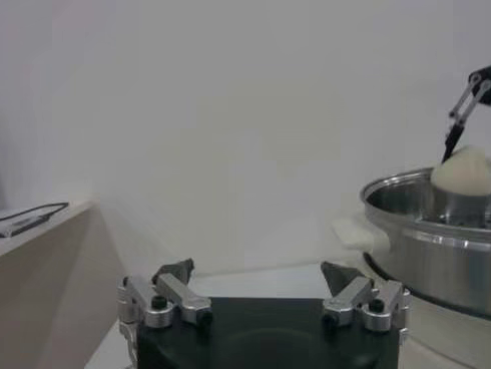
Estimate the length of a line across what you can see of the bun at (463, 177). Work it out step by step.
True span ≈ 5.9 cm
Endpoints: (463, 146), (463, 196)
Apparent span = 196 - 146 = 50 px
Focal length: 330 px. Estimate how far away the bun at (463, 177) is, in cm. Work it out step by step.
Distance from the camera = focal length × true span / apparent span = 330 × 5.9 / 50 = 38.9 cm
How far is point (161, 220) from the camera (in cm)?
71.2
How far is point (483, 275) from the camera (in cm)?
25.9
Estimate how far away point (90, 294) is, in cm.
76.1
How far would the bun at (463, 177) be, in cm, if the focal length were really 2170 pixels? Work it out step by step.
Distance from the camera = focal length × true span / apparent span = 2170 × 5.9 / 50 = 256.1 cm
